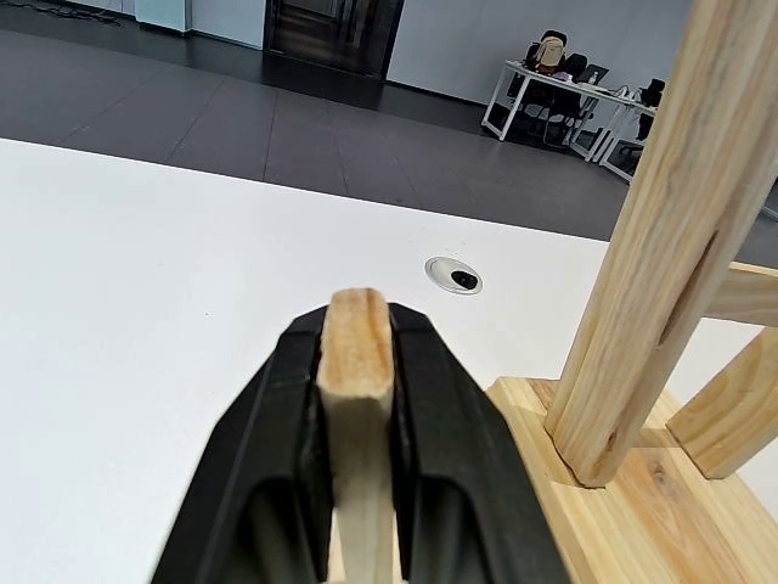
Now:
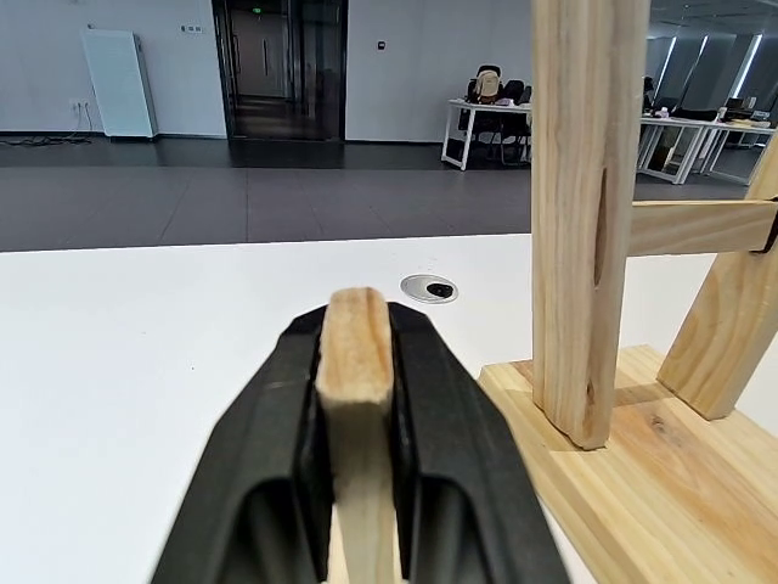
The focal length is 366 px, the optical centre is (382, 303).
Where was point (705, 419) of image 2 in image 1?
[705, 477]
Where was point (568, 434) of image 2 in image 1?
[572, 469]
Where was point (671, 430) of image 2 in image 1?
[670, 481]
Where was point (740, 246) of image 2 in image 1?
out of view
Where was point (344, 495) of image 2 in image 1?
on the gripper
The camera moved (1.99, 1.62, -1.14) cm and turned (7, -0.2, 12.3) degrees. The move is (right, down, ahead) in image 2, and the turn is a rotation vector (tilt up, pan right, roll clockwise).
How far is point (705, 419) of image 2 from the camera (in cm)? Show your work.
Match in image 1: (705, 477)
Lens distortion: small
With the camera's turn undone = (705, 477) rotated by (-7, 0.2, -12.3) degrees = (762, 456)
Shift in x = 762 - 705 = 57 px
Pixels from centre = 762 - 382 = 380 px
Depth = (focal length * move right - pixels from centre * move ahead) / shift = (366 * 1.99 - 380 * (-1.14)) / 57 = (728.34 - (-433.2)) / 57 = 1161.54 / 57 = 20.4 cm
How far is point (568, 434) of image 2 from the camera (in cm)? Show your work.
Match in image 1: (572, 469)
Lens distortion: small
With the camera's turn undone = (572, 469) rotated by (-7, 0.2, -12.3) degrees = (623, 478)
Shift in x = 623 - 568 = 55 px
Pixels from centre = 623 - 382 = 241 px
Depth = (focal length * move right - pixels from centre * move ahead) / shift = (366 * 1.99 - 241 * (-1.14)) / 55 = (728.34 - (-274.74)) / 55 = 1003.08 / 55 = 18.2 cm
